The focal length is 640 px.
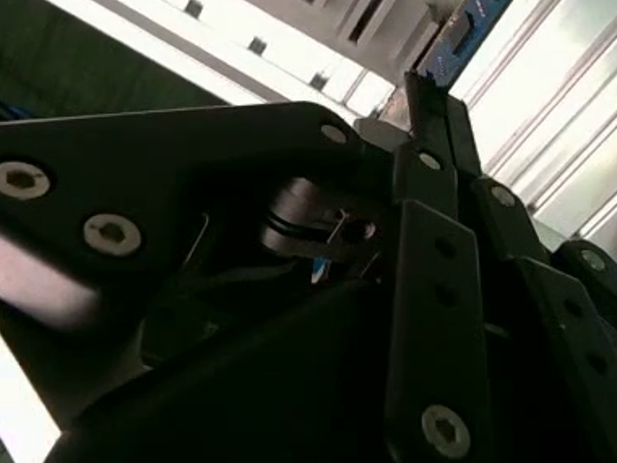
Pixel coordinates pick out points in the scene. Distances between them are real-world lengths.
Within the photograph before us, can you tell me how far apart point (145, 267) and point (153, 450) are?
21 mm

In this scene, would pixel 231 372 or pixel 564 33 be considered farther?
pixel 564 33

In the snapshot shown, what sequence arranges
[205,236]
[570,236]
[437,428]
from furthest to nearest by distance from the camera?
[570,236], [205,236], [437,428]

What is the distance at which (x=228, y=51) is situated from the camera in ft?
1.19

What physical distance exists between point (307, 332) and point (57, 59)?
1340 millimetres

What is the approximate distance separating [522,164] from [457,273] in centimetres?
31.6

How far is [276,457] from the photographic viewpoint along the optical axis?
64 mm

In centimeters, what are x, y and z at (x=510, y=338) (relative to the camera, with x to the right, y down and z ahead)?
(3.0, 1.6, 9.4)

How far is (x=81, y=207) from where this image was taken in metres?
0.08

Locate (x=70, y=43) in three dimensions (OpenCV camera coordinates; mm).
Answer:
(-453, -362, 1252)

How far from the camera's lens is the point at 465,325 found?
8.1cm

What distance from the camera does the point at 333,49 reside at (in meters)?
0.35

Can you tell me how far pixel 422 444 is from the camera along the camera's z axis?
0.07 m

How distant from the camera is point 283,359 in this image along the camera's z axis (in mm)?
74

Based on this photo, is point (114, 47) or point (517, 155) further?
point (114, 47)

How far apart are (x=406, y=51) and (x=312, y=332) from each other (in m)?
0.28

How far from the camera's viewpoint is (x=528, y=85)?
0.35 meters

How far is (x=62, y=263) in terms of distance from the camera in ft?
0.23

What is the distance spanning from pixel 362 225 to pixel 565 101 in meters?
0.29

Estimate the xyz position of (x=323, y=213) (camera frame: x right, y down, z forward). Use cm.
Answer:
(0.3, -0.3, 10.9)

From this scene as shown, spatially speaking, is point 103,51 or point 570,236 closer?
point 570,236

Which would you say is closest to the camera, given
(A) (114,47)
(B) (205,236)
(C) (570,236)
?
(B) (205,236)
